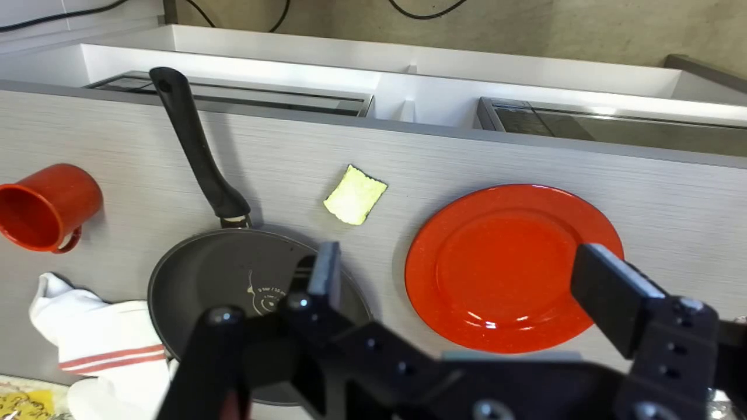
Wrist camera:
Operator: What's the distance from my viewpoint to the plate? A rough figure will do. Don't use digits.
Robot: five hundred forty-four millimetres
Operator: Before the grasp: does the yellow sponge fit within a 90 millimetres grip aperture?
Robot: yep
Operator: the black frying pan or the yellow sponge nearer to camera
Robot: the yellow sponge
